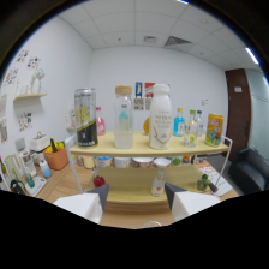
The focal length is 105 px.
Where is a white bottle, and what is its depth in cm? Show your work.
Position in the image: (160, 117)
Edge pixels: (149, 117), (172, 117)
Size in the image = 172 - 149 = 23 px
Real size: about 5.2 cm
Distance from the camera = focal length * real size / size in the image = 105 * 5.2 / 23 = 23.7 cm
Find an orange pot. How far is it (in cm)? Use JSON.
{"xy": [57, 157], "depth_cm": 57.9}
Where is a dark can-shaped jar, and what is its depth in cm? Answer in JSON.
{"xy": [87, 118], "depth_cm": 22.0}
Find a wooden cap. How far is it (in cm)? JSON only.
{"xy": [124, 89], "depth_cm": 21.4}
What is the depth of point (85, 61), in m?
1.490
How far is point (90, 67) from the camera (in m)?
1.754
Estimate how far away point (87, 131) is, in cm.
22.7
